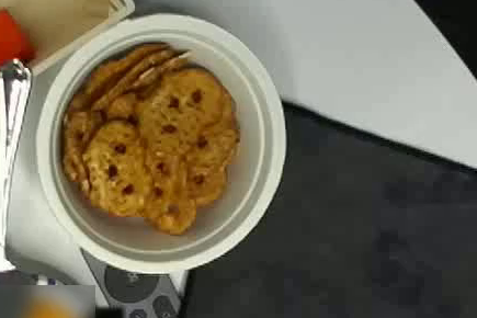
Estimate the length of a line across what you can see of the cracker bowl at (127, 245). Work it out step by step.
Actual size ≈ 15.4 cm
Edge pixels: (50, 208), (272, 81)
Apparent size = √((272 - 50)² + (208 - 81)²) = 256 px
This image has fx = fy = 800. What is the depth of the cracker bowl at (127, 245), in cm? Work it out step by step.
Distance = focal length · actual size / apparent size = 800 · 15.4 / 256 = 48.1 cm
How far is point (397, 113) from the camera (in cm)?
58.7
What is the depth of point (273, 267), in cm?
58.8
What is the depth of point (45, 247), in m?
0.530
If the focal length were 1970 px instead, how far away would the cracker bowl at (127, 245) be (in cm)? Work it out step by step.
Distance = focal length · actual size / apparent size = 1970 · 15.4 / 256 = 118.5 cm
